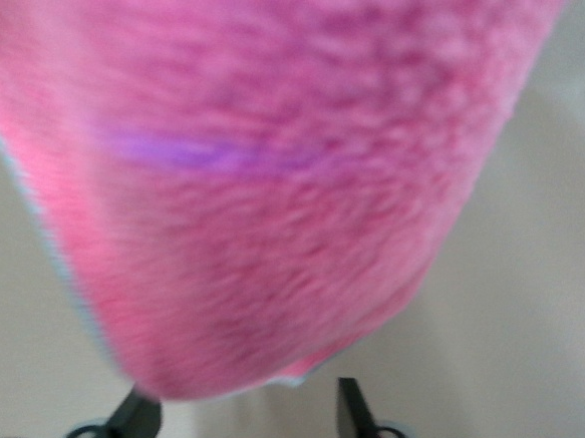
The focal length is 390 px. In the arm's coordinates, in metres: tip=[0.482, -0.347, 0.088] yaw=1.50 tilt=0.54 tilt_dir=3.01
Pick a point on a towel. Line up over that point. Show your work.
Towel: pixel (271, 200)
Going straight down, the gripper lands at: (249, 391)
Error right in the picture ≈ 0.009 m
Error up in the picture ≈ 0.043 m
Picture right, in the arm's axes = (cos(yaw), sin(yaw)) = (cos(1.50), sin(1.50)) = (0.071, 0.997)
Picture up, in the arm's axes = (-sin(yaw), cos(yaw)) = (-0.997, 0.071)
Move = error right × picture right + error up × picture up = 0.009 × (0.071, 0.997) + 0.043 × (-0.997, 0.071) = (-0.042, 0.012) m
Goal = tip + move = (0.482, -0.347) + (-0.042, 0.012) = (0.440, -0.335) m
Distance to move = √((-0.042)² + 0.012²) = 0.044 m
Lined up to begin with (within 0.02 m)? 0.044 ≥ 0.02, so no
